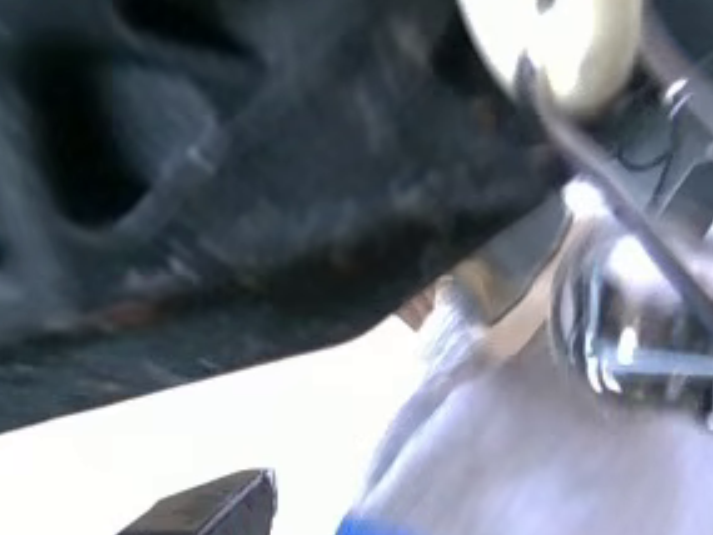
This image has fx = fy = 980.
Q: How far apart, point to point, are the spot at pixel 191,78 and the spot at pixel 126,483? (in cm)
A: Best guess: 34.4 centimetres.
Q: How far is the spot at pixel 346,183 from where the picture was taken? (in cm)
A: Roughly 6.6 centimetres from the viewpoint.
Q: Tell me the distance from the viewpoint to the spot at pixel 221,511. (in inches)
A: About 3.3 inches from the camera.
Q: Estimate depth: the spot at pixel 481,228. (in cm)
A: It's roughly 6.9 centimetres from the lens.
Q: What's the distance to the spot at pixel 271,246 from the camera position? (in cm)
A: About 6.6 centimetres from the camera.
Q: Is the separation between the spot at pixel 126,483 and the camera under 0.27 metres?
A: no
